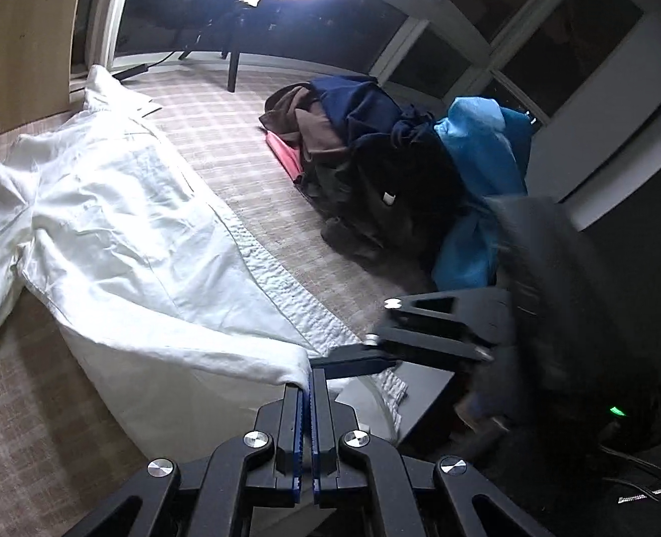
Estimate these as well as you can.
What is the range offset of the blue garment located at (478, 155) behind point (54, 220) (centimeters)? Roughly is fine. Answer in JSON. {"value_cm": 15}
From where this photo was taken, how far away is the checked cover located at (231, 121) (centimeters)? Roughly is fine. Answer in JSON. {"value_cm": 43}
How far from the camera would you say point (346, 211) is (centimeters)? Roughly is fine. Answer in JSON. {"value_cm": 38}
Give me the range from the camera to point (344, 212). Report lengths in centimeters. Roughly is fine. Answer in JSON. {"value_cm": 38}
Does point (284, 443) fall at a range of less than 20 centimeters from the camera? Answer in JSON. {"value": true}
Would point (248, 109) be more than 26 centimeters from the camera in this shot? Answer in JSON. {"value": true}
From the camera, how far is point (290, 246) (centimeters)? Roughly is fine. Answer in JSON. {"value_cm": 35}
Does point (407, 184) sit beyond the 20 centimeters mark from the camera? Answer in JSON. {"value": true}
